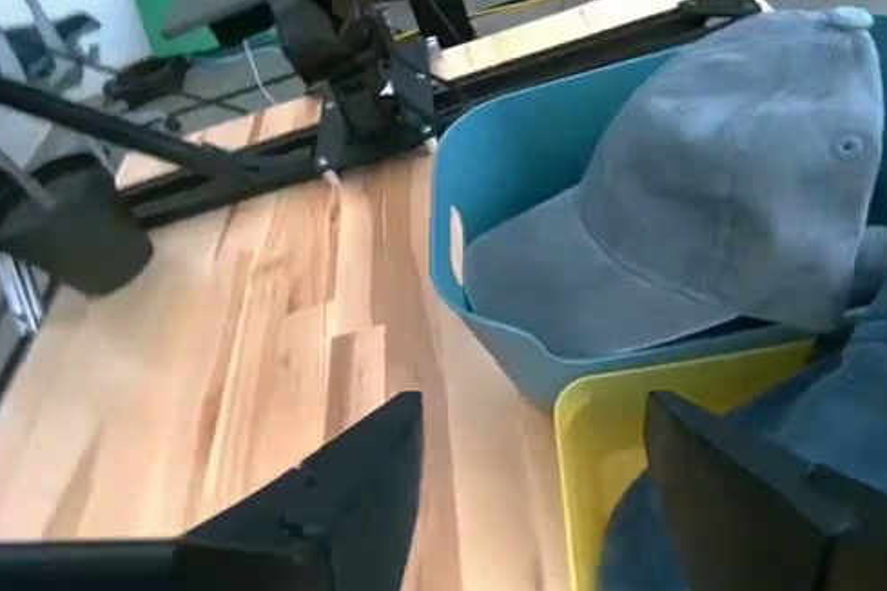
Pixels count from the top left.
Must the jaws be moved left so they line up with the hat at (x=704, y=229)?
No
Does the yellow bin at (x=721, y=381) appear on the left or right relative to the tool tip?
Right
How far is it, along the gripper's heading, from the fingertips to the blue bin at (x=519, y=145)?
Approximately 30.9 cm
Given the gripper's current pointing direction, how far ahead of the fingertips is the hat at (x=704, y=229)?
Approximately 16.7 cm
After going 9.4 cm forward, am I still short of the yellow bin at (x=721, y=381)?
Yes
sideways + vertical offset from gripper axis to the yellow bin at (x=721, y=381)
10.3 cm to the right, then 7.6 cm down
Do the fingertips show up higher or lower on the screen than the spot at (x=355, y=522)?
Higher
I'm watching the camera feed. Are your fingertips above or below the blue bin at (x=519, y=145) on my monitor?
Below
